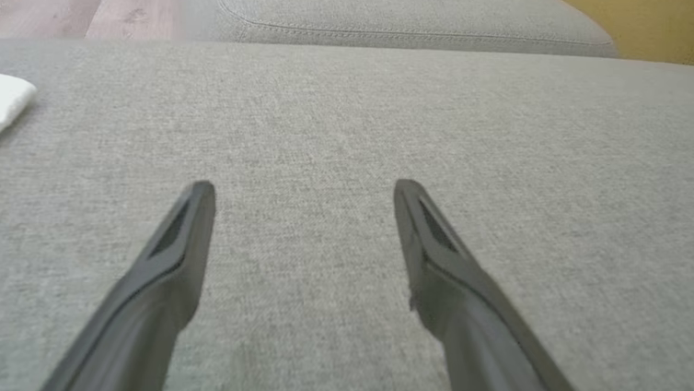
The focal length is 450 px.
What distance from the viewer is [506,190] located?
7.05 inches

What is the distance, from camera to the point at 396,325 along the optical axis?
0.124 m

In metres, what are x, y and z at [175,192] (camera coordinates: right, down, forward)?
(-0.058, -0.001, 0.147)

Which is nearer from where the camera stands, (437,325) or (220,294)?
(437,325)

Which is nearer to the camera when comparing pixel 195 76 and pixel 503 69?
pixel 195 76

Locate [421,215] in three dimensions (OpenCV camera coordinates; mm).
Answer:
(15, 4, 94)

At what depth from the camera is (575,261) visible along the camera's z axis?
0.510ft

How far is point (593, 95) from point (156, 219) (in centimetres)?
26.4

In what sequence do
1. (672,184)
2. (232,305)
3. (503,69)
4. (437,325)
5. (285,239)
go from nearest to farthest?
1. (437,325)
2. (232,305)
3. (285,239)
4. (672,184)
5. (503,69)

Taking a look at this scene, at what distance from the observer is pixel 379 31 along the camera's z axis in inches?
18.87

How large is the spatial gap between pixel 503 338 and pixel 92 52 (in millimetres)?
254

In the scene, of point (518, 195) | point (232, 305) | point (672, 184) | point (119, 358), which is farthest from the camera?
point (672, 184)

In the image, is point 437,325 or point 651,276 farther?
point 651,276

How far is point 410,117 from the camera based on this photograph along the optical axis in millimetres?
217

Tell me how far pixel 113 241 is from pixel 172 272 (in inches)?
2.50

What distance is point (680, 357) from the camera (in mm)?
133

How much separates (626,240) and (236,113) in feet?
0.521

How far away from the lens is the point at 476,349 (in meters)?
0.069

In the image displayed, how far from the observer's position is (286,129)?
0.190 metres

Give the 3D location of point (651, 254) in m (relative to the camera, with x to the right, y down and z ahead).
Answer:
(0.105, 0.020, 0.165)

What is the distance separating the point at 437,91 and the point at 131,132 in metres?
0.160

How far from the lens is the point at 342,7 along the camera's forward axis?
0.477 metres

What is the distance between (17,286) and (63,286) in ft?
0.038
